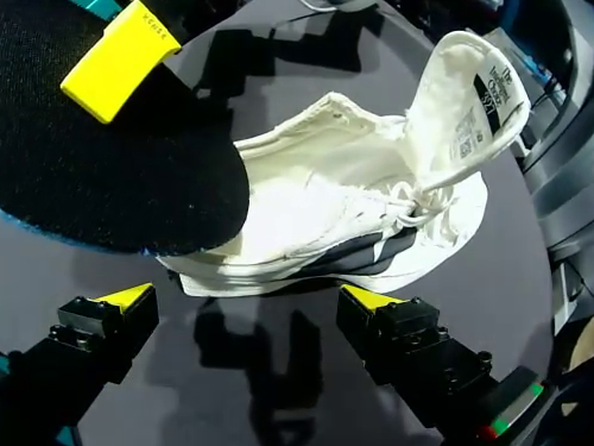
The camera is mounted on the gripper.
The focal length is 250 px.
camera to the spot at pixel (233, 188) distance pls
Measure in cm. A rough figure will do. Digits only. 11
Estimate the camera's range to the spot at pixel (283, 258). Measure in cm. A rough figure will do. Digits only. 12
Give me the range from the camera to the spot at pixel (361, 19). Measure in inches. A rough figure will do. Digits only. 15
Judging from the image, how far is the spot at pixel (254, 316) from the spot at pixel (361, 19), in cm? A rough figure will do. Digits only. 56
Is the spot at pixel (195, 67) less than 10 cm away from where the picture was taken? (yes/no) No
